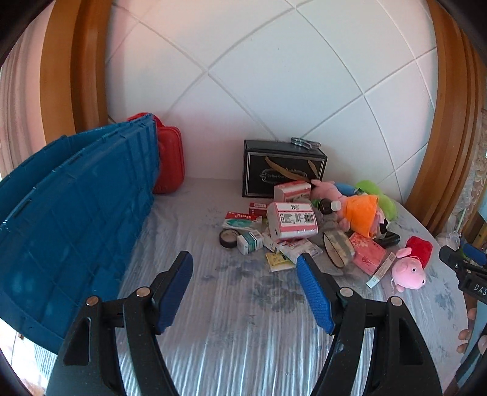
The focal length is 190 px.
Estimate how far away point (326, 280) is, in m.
0.084
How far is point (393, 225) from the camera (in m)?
0.547
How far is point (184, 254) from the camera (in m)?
0.106
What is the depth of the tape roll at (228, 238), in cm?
50.4
